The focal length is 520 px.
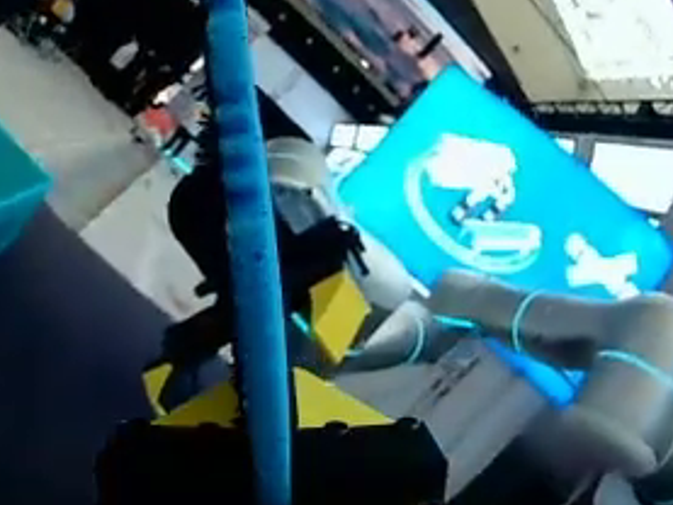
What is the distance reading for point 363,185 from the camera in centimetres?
164.7

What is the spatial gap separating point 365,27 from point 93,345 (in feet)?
19.799

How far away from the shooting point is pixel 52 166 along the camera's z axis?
3633 mm

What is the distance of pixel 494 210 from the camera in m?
1.579

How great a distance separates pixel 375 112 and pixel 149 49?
10.297 ft

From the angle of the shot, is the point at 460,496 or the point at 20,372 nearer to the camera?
the point at 20,372

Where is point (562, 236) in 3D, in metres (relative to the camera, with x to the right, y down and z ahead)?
(0.721, -0.030, 1.531)

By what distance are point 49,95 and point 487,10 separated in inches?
208.66

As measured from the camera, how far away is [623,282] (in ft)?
4.859

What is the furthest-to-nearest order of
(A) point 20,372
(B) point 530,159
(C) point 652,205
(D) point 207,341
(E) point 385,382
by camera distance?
(E) point 385,382
(C) point 652,205
(B) point 530,159
(A) point 20,372
(D) point 207,341

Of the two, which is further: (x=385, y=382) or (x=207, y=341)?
(x=385, y=382)

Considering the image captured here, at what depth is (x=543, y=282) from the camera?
1531 mm

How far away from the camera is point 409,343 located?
614 mm

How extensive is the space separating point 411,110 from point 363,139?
4.586 metres

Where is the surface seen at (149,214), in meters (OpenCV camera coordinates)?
(-1.893, -0.354, 4.973)

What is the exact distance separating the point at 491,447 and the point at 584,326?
1.661 meters

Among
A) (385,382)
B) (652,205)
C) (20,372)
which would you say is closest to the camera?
(20,372)

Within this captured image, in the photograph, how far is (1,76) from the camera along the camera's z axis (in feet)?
12.987

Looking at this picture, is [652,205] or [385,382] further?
[385,382]

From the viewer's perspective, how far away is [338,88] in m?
6.147

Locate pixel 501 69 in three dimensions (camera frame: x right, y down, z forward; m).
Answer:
(2.219, -2.323, 6.203)

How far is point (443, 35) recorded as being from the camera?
6083 mm

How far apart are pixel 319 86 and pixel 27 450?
6.157 m
